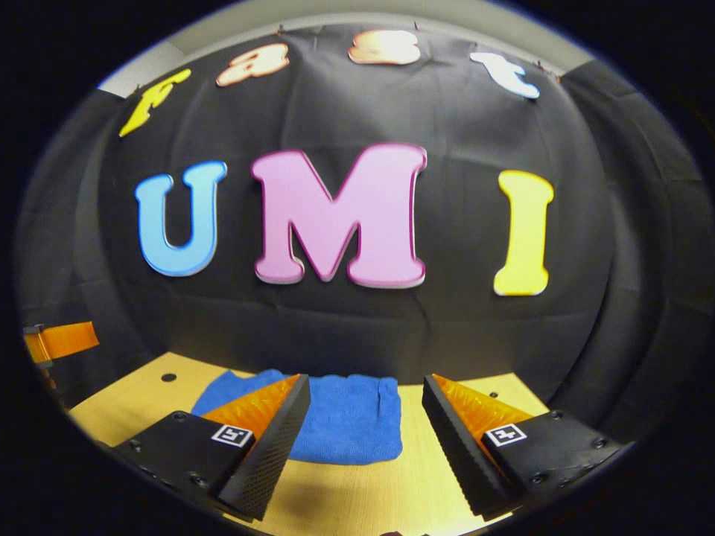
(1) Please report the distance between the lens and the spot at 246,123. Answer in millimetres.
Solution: 402 mm.
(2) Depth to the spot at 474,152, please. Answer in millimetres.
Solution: 399 mm.
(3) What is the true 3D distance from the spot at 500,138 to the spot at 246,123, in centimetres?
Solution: 57.5 cm.
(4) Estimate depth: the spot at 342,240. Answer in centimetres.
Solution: 44.1 cm.
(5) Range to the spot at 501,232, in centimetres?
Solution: 42.2 cm.
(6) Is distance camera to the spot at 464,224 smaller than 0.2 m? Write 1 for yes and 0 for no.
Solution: 0
